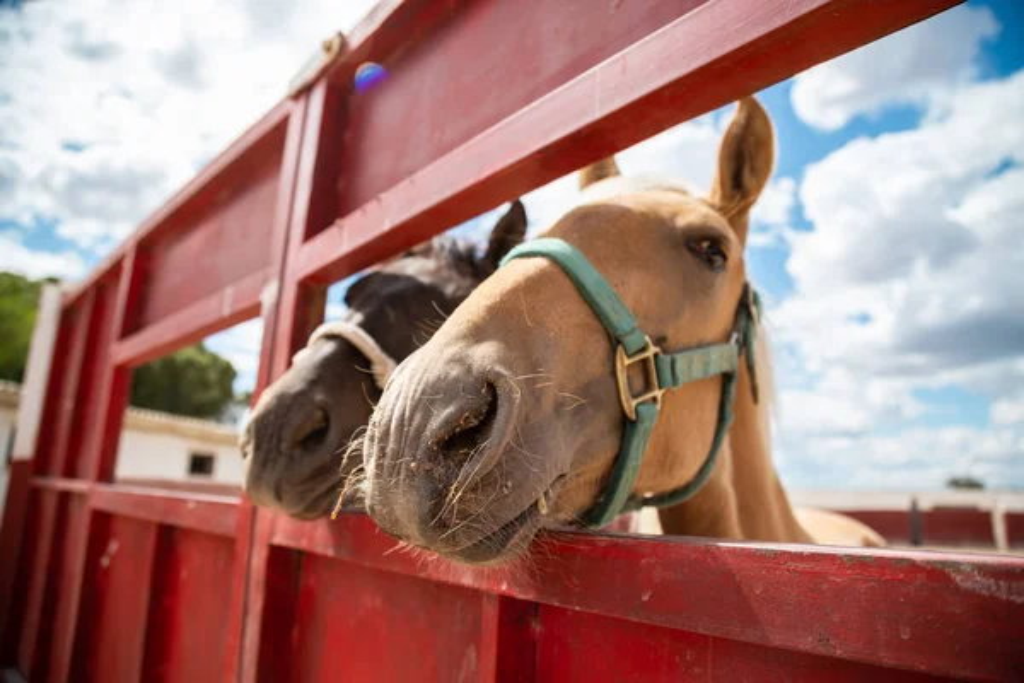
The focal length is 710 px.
> What's the depth to the metal buckle on halter located at 649,378?
66.9 cm.
> Find out if the palomino horse located at 576,386 is farther than 76 cm from the camera
(Y/N)
N.
> Quick one: the dark horse located at 357,367 or pixel 456,364, which is farther out from the camera?
The dark horse located at 357,367.
> Say how much deeper pixel 297,226 sits than pixel 512,139.
32.2 cm.
